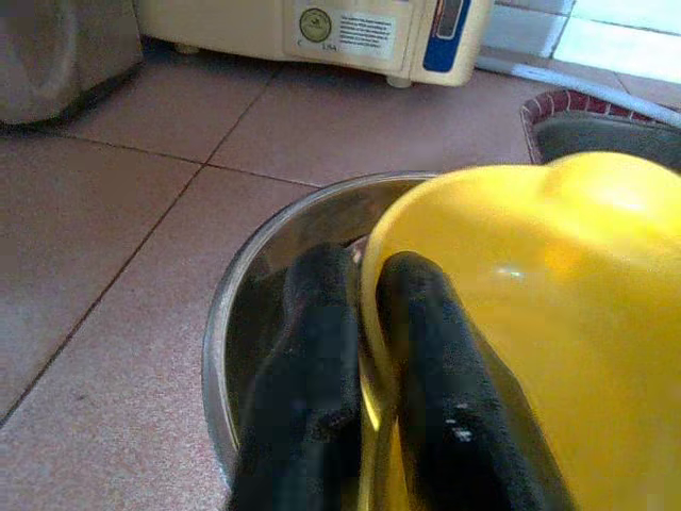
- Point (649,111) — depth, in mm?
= 341
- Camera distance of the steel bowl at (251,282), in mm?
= 157
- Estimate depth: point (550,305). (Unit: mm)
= 151
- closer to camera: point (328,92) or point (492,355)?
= point (492,355)
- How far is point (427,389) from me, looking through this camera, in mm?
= 62
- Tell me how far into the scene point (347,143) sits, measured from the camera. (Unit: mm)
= 263
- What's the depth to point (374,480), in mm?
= 73
